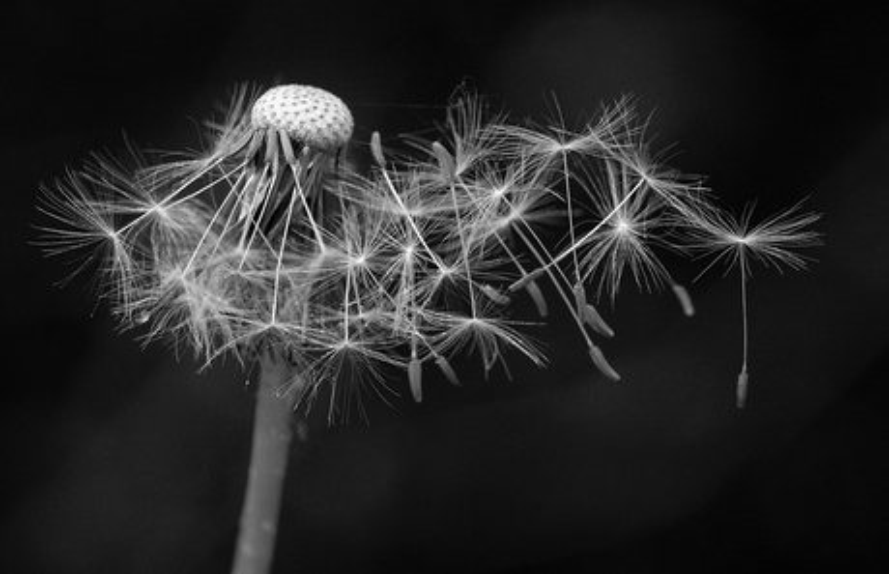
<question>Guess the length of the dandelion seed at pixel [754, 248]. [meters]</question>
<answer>about 0.015 m</answer>
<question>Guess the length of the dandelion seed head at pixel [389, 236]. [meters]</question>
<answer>about 0.056 m</answer>
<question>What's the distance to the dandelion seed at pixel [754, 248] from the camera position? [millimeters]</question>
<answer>about 137 mm</answer>
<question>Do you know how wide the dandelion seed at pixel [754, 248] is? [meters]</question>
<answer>about 0.009 m</answer>
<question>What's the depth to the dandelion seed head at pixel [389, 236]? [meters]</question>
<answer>about 0.136 m</answer>
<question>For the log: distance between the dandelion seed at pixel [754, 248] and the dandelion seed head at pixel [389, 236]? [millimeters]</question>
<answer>about 27 mm</answer>
